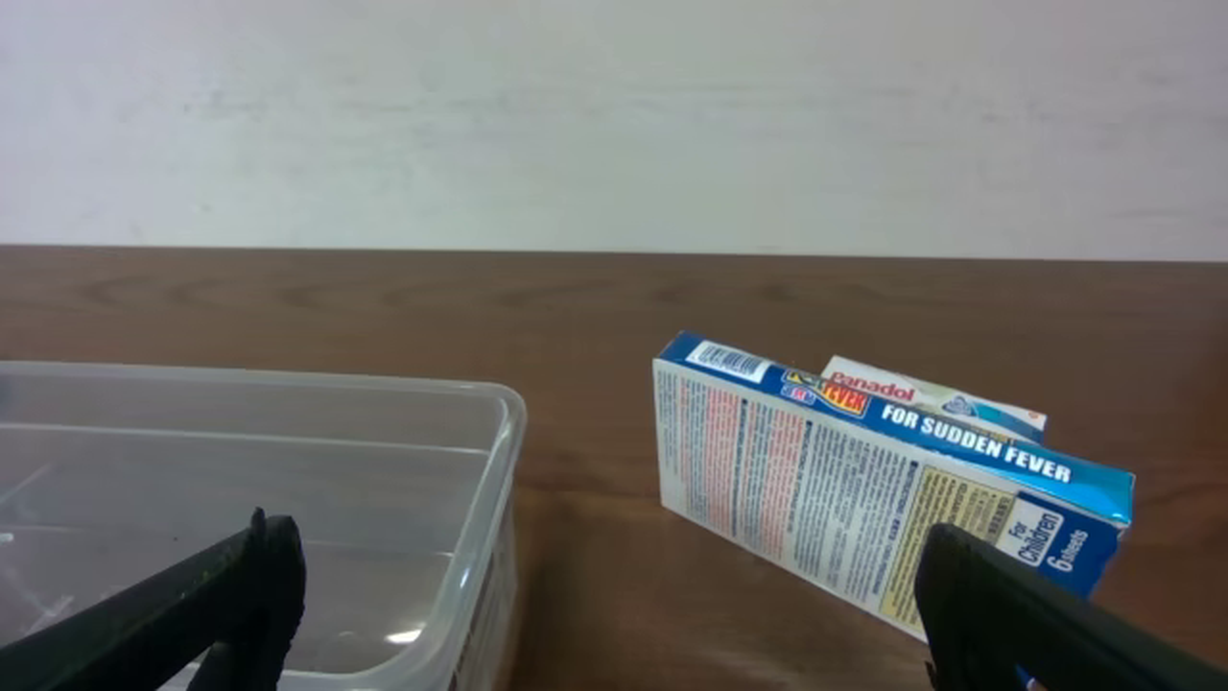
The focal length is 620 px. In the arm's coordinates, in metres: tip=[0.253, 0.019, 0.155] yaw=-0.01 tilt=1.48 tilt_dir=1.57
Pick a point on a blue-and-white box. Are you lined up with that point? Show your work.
Blue-and-white box: at (864, 482)
Spot straight below the gripper: below the picture
Error right in the picture ≈ 0.090 m
Error up in the picture ≈ 0.115 m
Picture right, in the arm's axes = (cos(yaw), sin(yaw)) = (cos(-0.01), sin(-0.01)) = (1.000, -0.010)
Picture up, in the arm's axes = (-sin(yaw), cos(yaw)) = (0.010, 1.000)
Move = error right × picture right + error up × picture up = 0.090 × (1.000, -0.010) + 0.115 × (0.010, 1.000) = (0.091, 0.114) m
Goal = tip + move = (0.253, 0.019) + (0.091, 0.114) = (0.344, 0.133) m
Distance to move = √(0.091² + 0.114²) = 0.146 m
Lined up (within 0.02 m)? 0.146 ≥ 0.02, so no
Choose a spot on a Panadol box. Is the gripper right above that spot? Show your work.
Panadol box: at (937, 419)
Spot straight below the gripper: below the picture
Error right in the picture ≈ 0.113 m
Error up in the picture ≈ 0.117 m
Picture right, in the arm's axes = (cos(yaw), sin(yaw)) = (cos(-0.01), sin(-0.01)) = (1.000, -0.010)
Picture up, in the arm's axes = (-sin(yaw), cos(yaw)) = (0.010, 1.000)
Move = error right × picture right + error up × picture up = 0.113 × (1.000, -0.010) + 0.117 × (0.010, 1.000) = (0.114, 0.116) m
Goal = tip + move = (0.253, 0.019) + (0.114, 0.116) = (0.367, 0.135) m
Distance to move = √(0.114² + 0.116²) = 0.163 m
Lined up (within 0.02 m)? 0.163 ≥ 0.02, so no
